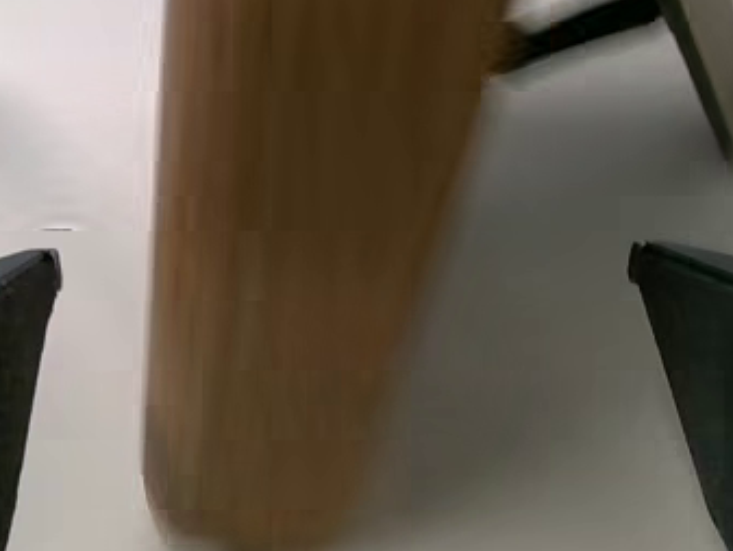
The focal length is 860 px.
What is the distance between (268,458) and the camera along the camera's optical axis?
0.347ft

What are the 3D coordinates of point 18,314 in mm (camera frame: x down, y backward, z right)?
(4, -84, -35)

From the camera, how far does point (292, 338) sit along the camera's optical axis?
0.10 metres

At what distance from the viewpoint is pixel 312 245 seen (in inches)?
3.61

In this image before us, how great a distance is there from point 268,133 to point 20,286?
3.0 cm

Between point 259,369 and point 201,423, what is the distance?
0.01 meters

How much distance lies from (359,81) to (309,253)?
0.02 m

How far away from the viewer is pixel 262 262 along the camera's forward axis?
0.09 m

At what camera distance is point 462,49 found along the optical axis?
8.3cm

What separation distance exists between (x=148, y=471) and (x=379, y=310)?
4.1cm

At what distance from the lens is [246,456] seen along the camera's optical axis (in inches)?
4.16

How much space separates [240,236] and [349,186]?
13mm

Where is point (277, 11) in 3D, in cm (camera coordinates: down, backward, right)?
(-2.5, -7.9, -0.8)

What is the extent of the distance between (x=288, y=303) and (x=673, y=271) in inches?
1.67

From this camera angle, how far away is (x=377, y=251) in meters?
0.09

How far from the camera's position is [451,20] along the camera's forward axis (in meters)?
0.08

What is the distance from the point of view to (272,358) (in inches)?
3.90

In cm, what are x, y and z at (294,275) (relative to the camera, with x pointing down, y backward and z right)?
(0.0, -9.4, -0.8)
